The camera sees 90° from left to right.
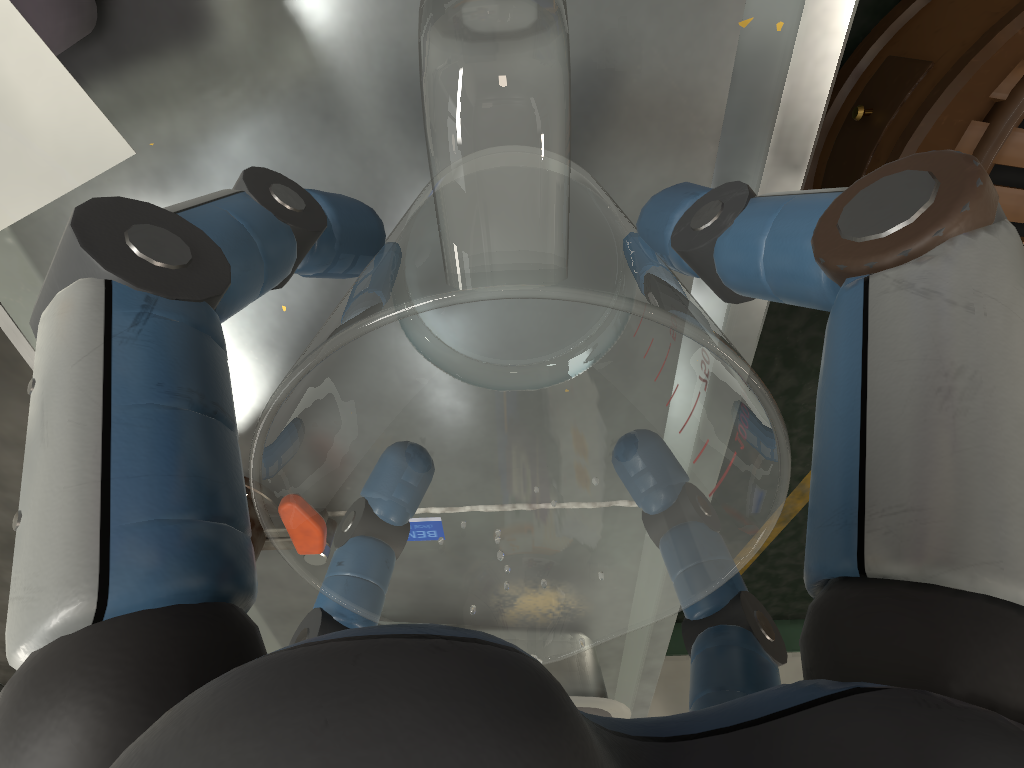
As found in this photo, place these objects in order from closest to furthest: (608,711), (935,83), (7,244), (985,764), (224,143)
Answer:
1. (985,764)
2. (224,143)
3. (7,244)
4. (608,711)
5. (935,83)

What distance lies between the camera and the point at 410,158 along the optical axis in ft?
0.675

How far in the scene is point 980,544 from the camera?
0.047 metres

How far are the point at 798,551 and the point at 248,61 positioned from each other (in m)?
1.945

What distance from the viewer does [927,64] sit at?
2.262 ft

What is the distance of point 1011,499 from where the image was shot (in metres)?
0.048

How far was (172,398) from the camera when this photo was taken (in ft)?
0.208

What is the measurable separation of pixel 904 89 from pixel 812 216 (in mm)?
888

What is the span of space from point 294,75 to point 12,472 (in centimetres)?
30.9

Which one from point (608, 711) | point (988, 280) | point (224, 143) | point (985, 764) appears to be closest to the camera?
point (985, 764)

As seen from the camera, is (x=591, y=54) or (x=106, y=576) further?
(x=591, y=54)

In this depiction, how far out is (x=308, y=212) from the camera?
116 mm

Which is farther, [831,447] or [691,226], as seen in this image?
[691,226]

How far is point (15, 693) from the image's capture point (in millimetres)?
45

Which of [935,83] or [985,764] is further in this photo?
[935,83]

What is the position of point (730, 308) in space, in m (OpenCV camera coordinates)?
(0.104, -0.036, 0.242)

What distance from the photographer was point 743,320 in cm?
24.6

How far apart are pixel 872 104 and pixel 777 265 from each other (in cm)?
92.3

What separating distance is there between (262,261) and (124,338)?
3.8 cm

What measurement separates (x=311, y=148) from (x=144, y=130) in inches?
2.51

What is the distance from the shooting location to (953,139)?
0.668 metres

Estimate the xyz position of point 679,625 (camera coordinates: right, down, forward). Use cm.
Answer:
(64.0, 92.3, 194.4)

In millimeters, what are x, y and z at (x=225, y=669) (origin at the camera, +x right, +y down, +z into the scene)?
(-28, 28, 50)
